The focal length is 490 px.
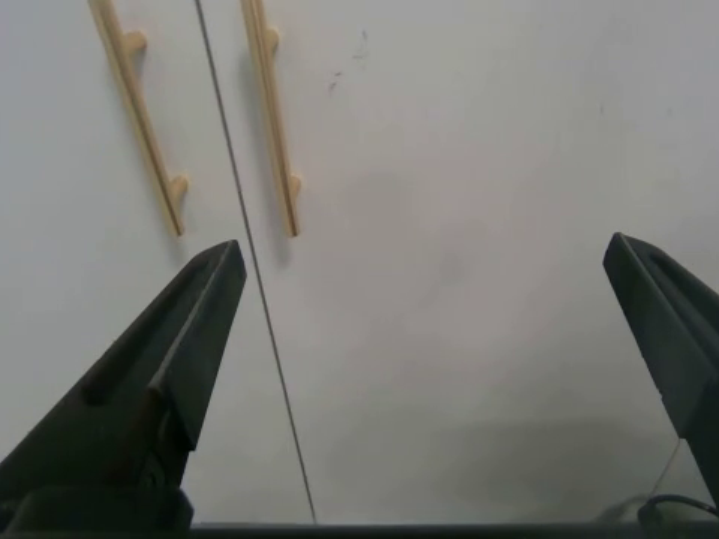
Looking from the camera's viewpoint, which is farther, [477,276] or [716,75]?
[477,276]

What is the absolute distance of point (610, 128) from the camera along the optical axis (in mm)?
285

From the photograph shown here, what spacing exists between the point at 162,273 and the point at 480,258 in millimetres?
236

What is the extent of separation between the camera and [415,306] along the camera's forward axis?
15.05 inches

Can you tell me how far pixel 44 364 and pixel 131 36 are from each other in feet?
1.034

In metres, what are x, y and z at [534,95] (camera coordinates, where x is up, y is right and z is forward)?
(0.101, 0.101, 0.276)

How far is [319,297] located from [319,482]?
0.952ft

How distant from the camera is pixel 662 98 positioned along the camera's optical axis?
27.2cm

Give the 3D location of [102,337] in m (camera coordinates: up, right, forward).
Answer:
(-0.057, -0.215, 0.421)

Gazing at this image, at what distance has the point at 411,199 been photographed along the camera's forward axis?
0.323m

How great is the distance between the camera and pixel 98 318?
407 mm

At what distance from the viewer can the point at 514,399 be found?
0.448 metres

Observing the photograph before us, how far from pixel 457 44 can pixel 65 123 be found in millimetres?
237

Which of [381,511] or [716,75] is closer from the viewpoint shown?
[716,75]

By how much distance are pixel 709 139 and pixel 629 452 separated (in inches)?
13.94

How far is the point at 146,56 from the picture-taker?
277mm

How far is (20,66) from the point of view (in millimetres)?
285

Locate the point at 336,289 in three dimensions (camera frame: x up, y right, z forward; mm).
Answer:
(-16, -17, 376)

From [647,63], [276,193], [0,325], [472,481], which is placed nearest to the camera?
[647,63]

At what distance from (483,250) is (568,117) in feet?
0.347

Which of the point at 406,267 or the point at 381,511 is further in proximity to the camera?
the point at 381,511

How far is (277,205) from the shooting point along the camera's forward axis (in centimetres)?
33.2

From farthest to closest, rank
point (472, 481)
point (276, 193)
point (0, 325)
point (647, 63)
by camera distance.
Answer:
point (472, 481)
point (0, 325)
point (276, 193)
point (647, 63)
